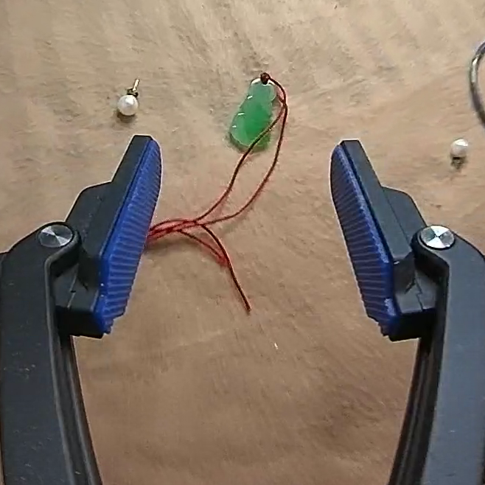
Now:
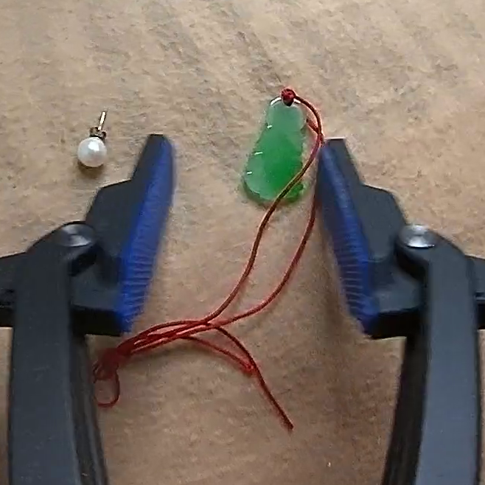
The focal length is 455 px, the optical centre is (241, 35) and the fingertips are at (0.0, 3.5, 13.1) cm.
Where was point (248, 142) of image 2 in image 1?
[235, 107]
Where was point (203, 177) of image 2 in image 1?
[202, 126]
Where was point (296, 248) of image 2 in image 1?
[262, 179]
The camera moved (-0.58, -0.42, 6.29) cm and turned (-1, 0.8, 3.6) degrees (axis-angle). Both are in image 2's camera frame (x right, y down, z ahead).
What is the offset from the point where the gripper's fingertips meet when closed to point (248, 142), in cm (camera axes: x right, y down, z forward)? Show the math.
In image 1: (235, 107)
Lens distortion: small
Without the rotation = (235, 107) rotated by (1, -0.8, -3.6) degrees = (233, 99)
Disparity in y = 99 - 142 = -43 px
Pixels from centre = 99 - 35 = 64 px
Depth = (focal length * move down - pixels from centre * move ahead) / disparity = (455 * (-0.42) - 64 * 6.29) / (-43) = (-191.1 - 402.56) / (-43) = -593.66 / (-43) = 13.8 cm
Right of the camera = (x - centre x) * depth / focal length = (248 - 241) * 13.8 / 455 = 0.2 cm
Down from the camera = (y - centre y) * depth / focal length = (142 - 35) * 13.8 / 455 = 3.2 cm
From the fingertips = (right, down, depth) - fingertips = (0.2, 3.2, 13.8) - (0.0, 3.5, 13.1) = (0.2, -0.3, 0.7) cm
Between the fingers? maybe
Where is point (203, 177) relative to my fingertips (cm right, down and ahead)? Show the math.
In image 1: (202, 126)
Lens distortion: small
Without the rotation = (202, 126) rotated by (1, -0.8, -3.6) degrees = (201, 120)
Disparity in y = 120 - 177 = -57 px
Pixels from centre = 120 - 35 = 85 px
Depth = (focal length * move down - pixels from centre * move ahead) / disparity = (455 * (-0.42) - 85 * 6.29) / (-57) = (-191.1 - 534.65) / (-57) = -725.75 / (-57) = 12.7 cm
Right of the camera = (x - centre x) * depth / focal length = (203 - 241) * 12.7 / 455 = -1.1 cm
Down from the camera = (y - centre y) * depth / focal length = (177 - 35) * 12.7 / 455 = 4.0 cm
From the fingertips = (right, down, depth) - fingertips = (-1.1, 4.0, 12.7) - (0.0, 3.5, 13.1) = (-1.1, 0.5, -0.4) cm
Between the fingers? yes
